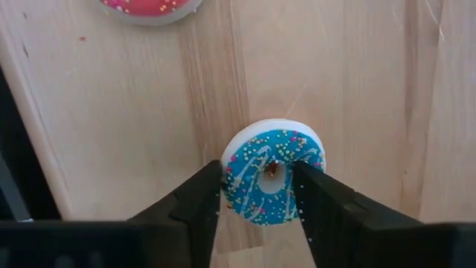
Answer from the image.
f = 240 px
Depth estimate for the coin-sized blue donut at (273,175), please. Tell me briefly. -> It's about 10.2 centimeters away.
